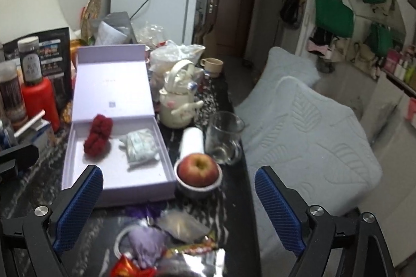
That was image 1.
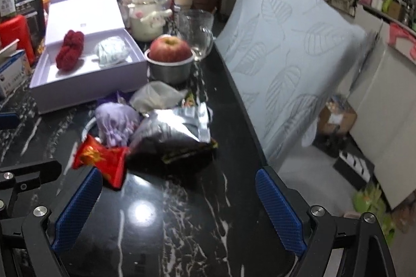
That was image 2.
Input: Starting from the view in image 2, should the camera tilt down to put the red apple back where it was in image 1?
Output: no
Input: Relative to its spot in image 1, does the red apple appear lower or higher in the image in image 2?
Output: higher
